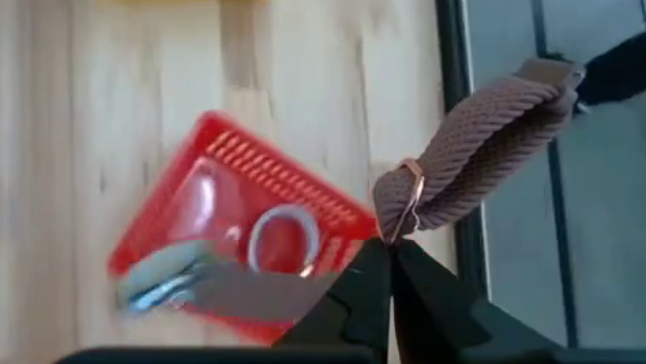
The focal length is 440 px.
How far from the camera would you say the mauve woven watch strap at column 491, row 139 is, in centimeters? 11 centimeters
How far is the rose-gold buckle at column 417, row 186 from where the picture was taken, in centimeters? 10 centimeters
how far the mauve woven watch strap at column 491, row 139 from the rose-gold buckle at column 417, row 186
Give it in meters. 0.02 meters
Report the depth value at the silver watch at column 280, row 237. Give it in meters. 0.35 meters
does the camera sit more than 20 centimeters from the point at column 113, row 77 Yes
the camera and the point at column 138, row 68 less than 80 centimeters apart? Yes
